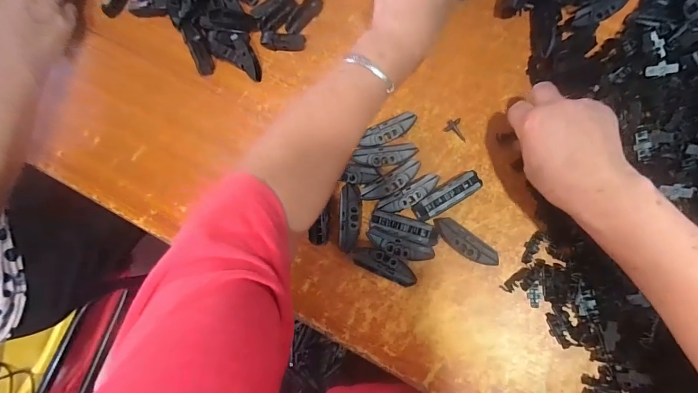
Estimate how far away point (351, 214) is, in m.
0.379
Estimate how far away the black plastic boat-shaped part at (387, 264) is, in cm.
37.7
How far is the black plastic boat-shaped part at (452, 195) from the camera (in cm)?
38.4
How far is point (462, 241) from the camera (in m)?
0.361
